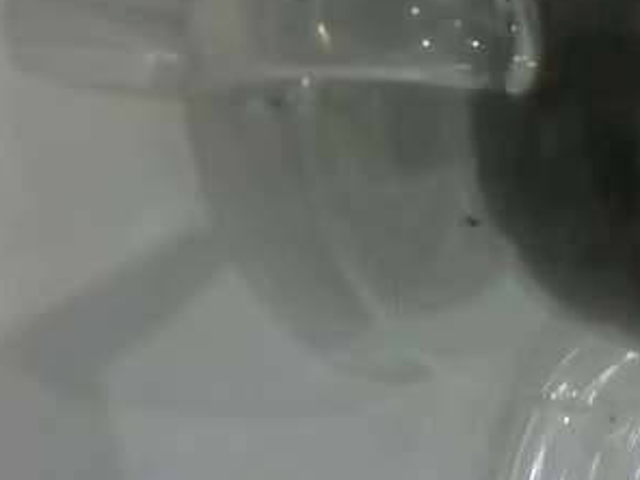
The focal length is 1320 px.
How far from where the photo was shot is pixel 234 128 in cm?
22.6

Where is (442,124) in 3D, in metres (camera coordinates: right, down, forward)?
(0.022, -0.021, 0.243)

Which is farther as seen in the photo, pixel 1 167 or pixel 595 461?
pixel 595 461

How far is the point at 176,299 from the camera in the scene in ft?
0.72

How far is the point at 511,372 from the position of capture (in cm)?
27.5

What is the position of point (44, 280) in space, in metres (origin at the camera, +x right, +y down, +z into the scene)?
(-0.041, 0.006, 0.203)

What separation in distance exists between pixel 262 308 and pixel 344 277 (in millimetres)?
19

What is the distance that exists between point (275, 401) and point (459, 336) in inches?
1.89

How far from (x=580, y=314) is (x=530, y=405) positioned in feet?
0.27

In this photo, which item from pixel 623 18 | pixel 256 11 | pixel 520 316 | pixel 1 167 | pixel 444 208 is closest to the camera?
pixel 623 18

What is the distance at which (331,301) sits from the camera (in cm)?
24.0

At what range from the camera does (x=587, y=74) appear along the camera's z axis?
17.1cm

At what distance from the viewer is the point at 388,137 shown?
0.788ft

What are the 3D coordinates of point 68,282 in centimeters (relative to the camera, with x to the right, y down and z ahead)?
(-3.8, 0.7, 20.6)

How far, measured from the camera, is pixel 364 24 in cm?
17.2

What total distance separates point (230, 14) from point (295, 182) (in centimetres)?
3.0

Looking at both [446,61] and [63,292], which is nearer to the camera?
[446,61]

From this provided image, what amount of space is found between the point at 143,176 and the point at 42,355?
0.03 metres

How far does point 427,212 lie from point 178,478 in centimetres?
6.9

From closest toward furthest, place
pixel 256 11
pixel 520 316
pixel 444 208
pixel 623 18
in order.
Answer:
1. pixel 623 18
2. pixel 256 11
3. pixel 444 208
4. pixel 520 316

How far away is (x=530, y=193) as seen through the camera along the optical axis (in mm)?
186

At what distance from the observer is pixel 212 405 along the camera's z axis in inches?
8.82

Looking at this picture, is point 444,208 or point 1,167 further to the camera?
point 444,208
